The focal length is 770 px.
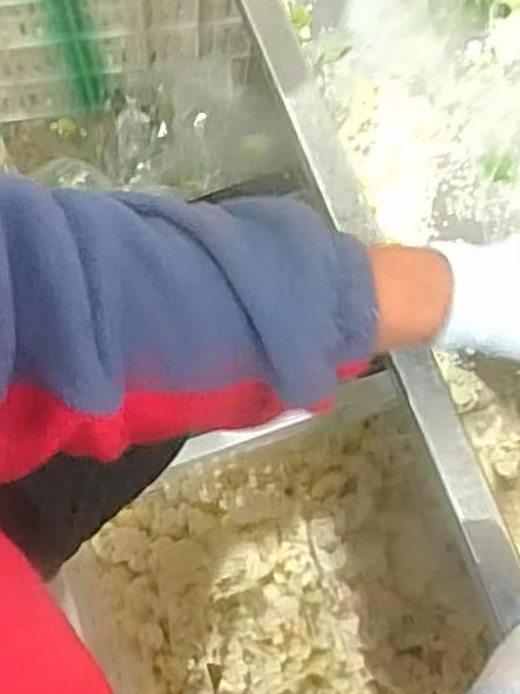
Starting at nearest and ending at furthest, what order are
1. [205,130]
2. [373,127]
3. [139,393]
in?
[139,393], [373,127], [205,130]

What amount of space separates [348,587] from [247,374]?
430 millimetres

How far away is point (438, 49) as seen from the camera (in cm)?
58.3

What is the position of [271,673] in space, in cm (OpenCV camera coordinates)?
(0.9, 29.2, 69.6)

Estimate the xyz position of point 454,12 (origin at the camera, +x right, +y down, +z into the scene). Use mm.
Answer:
(143, -249, 584)

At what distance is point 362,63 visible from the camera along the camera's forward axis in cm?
58.0

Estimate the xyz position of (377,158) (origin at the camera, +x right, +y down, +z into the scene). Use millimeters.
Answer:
(84, -137, 568)

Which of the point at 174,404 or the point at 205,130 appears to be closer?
the point at 174,404

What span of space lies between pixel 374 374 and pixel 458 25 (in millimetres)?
280

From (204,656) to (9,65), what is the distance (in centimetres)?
68.5

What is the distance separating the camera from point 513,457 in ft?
1.68

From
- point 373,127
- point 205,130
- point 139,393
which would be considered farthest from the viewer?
point 205,130

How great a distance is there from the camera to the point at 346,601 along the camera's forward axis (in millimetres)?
712

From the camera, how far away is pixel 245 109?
82.8 centimetres

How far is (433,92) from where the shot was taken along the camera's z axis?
1.910 ft

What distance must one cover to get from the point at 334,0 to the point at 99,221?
0.35 meters

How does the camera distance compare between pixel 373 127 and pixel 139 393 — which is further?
pixel 373 127

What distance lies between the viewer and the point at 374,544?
2.556 ft

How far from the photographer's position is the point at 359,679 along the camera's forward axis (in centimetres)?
71.9

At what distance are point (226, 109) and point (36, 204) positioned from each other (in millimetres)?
541

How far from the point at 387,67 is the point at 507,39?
0.10 metres

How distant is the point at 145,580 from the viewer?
764 millimetres
